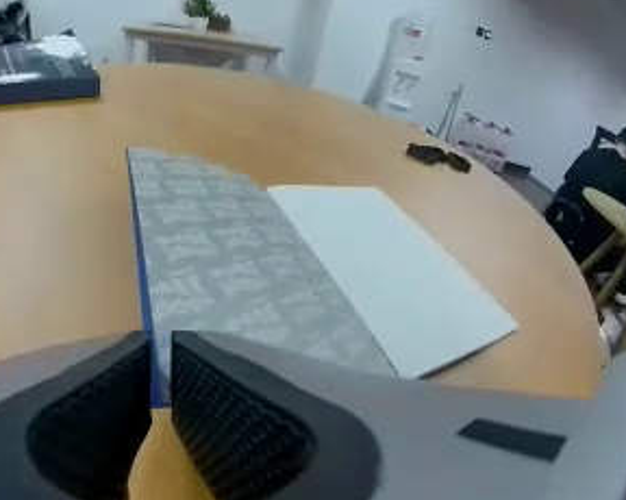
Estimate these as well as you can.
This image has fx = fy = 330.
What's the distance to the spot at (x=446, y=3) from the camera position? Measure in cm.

292.7

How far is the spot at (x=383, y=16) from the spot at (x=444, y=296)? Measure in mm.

3080

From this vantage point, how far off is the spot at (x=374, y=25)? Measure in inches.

102.1

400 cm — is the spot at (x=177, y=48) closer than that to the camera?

yes

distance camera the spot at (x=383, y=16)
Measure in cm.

256.9

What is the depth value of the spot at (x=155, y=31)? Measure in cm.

146.9

